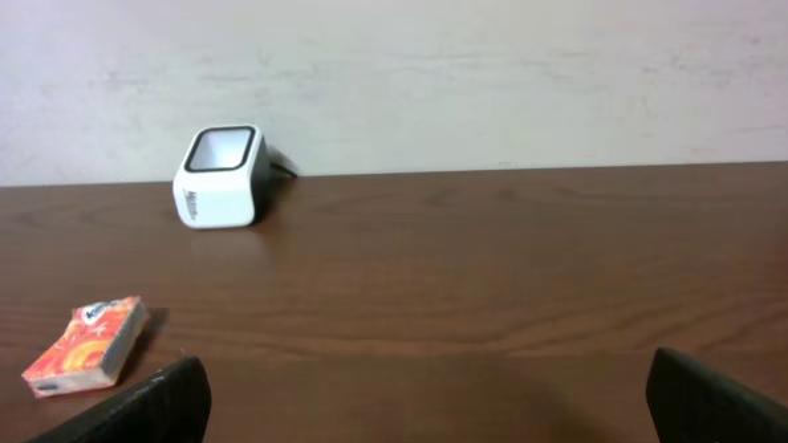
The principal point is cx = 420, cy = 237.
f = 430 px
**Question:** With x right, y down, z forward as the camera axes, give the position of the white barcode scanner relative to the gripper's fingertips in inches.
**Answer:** (-8.6, -4.0, 14.9)

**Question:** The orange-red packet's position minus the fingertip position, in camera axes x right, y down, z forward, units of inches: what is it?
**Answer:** (-9.1, 2.0, 7.7)

